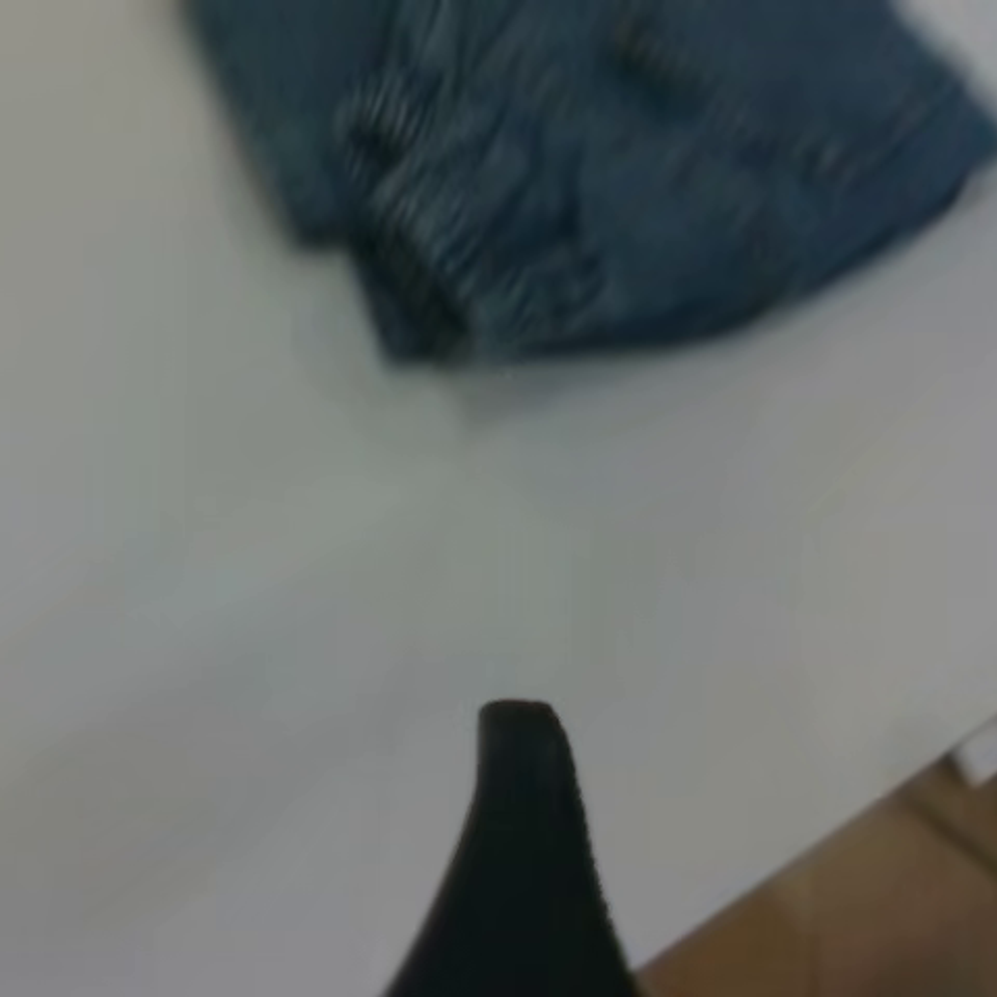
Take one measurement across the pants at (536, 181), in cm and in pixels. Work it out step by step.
Real size ~ 27.3 cm
Opposite edges: (271, 181), (966, 181)
Size in the image = 966 - 271 = 695 px
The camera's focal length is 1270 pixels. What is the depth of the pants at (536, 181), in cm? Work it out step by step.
Depth = focal length * real size / size in the image = 1270 * 27.3 / 695 = 49.9 cm
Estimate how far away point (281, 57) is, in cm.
55.6
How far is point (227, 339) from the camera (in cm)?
50.8
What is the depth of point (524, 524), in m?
0.47
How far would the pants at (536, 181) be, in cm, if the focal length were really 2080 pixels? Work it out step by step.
Depth = focal length * real size / size in the image = 2080 * 27.3 / 695 = 81.7 cm
